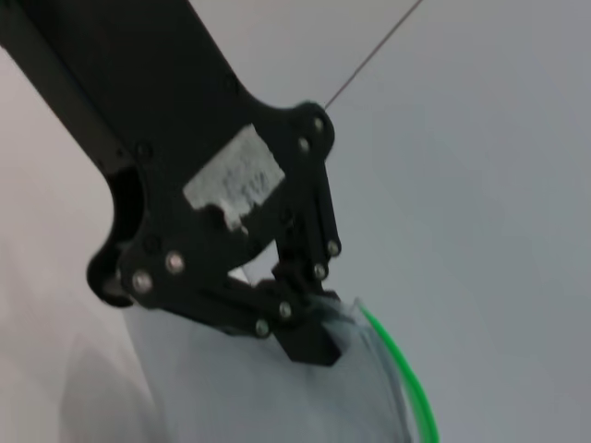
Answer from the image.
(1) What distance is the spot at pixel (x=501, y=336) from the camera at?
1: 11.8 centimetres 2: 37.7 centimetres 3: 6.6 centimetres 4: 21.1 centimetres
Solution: 2
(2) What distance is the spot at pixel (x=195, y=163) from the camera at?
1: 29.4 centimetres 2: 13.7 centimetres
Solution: 2
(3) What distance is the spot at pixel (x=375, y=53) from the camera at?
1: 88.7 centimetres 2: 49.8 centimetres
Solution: 2
